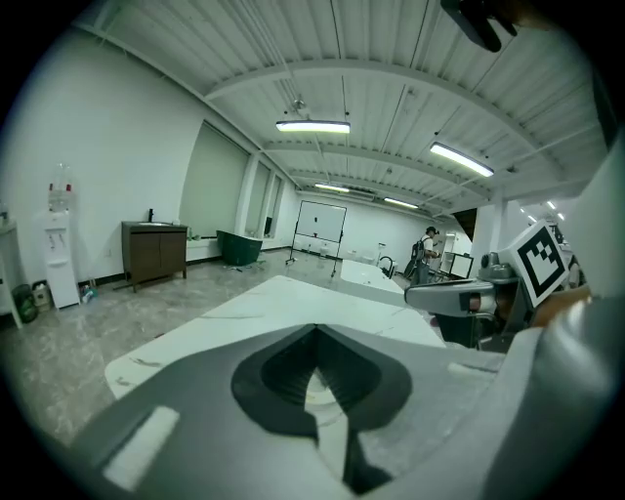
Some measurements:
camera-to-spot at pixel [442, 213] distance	399 cm.
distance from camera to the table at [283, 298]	52 cm.
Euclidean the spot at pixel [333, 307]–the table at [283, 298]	19 cm.
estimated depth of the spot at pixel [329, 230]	365 cm.
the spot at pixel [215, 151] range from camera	221 cm.
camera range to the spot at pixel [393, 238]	458 cm.
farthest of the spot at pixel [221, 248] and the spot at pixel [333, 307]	The spot at pixel [221, 248].
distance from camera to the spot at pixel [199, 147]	187 cm.
